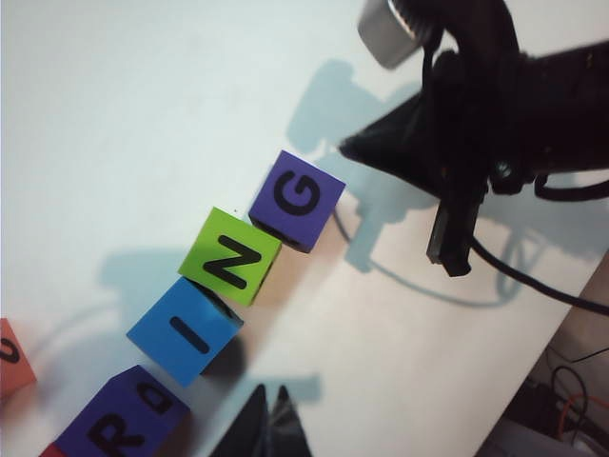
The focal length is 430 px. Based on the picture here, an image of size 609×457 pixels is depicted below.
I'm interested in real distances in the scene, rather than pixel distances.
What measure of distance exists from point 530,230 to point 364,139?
17.5 cm

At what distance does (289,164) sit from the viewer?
0.292 m

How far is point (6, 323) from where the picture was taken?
0.311 metres

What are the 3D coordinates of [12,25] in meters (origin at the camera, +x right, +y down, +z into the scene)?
(-0.237, -0.162, 0.340)

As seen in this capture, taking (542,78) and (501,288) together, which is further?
(501,288)

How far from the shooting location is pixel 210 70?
348mm

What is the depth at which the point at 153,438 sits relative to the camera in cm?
26.5

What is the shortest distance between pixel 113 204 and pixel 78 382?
0.432ft

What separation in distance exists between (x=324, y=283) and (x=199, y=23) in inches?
9.15

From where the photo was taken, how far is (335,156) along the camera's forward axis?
1.139 feet

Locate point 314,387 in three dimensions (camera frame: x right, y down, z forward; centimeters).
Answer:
(0.1, 11.9, 32.4)

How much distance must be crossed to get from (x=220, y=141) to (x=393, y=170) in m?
0.147

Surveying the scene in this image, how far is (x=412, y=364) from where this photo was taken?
33.2 centimetres

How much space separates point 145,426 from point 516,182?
253 millimetres

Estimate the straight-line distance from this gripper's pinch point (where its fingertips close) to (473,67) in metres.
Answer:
0.174

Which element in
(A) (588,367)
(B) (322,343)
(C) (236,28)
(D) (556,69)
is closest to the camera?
(D) (556,69)

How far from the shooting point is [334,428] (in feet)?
1.057

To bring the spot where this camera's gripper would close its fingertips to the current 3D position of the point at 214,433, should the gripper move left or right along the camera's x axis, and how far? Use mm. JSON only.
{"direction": "left", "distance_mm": 62}

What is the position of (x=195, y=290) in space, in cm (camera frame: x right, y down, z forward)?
(-7.5, 3.9, 27.8)

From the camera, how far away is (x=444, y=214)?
0.210 metres

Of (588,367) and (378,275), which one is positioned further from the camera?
(588,367)

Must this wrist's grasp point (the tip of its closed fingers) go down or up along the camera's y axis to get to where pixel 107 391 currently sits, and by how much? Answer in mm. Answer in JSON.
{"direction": "down", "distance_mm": 61}

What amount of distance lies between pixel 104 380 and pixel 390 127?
266mm

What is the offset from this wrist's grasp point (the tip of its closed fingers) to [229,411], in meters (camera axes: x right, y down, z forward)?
(-0.052, 0.096, 0.223)

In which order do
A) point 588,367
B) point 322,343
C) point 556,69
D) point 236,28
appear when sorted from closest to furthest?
point 556,69
point 322,343
point 236,28
point 588,367

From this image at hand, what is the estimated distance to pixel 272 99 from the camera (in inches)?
13.73

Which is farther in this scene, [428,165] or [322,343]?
[322,343]
